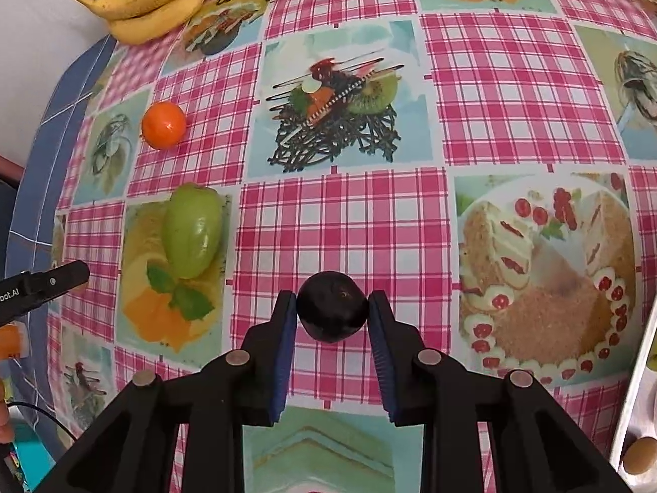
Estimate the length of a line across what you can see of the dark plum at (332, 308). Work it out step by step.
Real span ~ 2.9 cm
Edges: (313, 275), (349, 336)
Span in pixels = sqrt((349 - 313)**2 + (336 - 275)**2) = 71 px
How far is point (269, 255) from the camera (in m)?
0.173
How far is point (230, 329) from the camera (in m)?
0.169
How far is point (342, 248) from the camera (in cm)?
16.2
